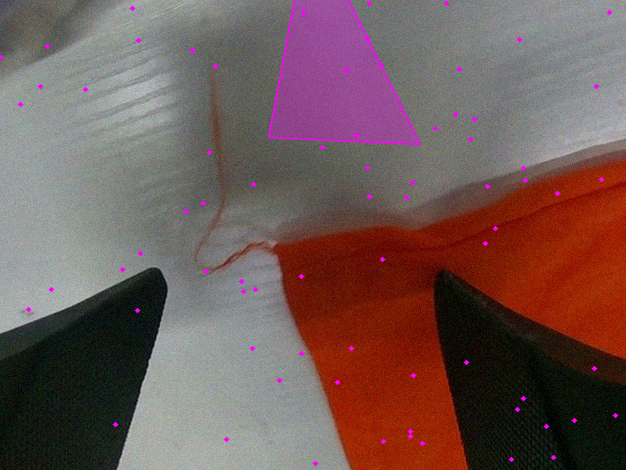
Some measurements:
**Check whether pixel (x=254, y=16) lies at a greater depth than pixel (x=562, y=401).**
Yes.

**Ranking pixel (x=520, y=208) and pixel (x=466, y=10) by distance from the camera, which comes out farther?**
Pixel (x=520, y=208).

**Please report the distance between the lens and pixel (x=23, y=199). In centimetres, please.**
~14.8 cm.

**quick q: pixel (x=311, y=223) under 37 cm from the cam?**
Yes.

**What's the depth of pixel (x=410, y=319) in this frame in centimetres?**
~17.0 cm.

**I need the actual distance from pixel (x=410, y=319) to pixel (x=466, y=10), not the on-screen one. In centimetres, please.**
~10.2 cm.

